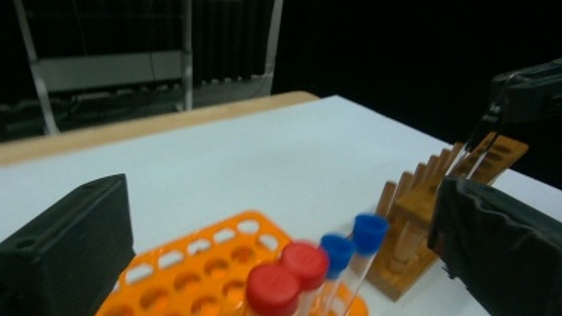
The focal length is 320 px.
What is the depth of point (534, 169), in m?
0.824
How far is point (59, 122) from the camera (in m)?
1.748
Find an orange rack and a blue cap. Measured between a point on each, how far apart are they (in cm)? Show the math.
Orange rack: at (180, 288), depth ≈ 20.8 cm
Blue cap: at (336, 244), depth ≈ 15.2 cm
Offset across the image ≈ 9.6 cm
Depth offset = 20.8 − 15.2 = 5.6 cm
Straight-line distance = √(offset across the image² + depth offset²) = √(9.6² + 5.6²) = 11.1 cm
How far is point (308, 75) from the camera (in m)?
1.472
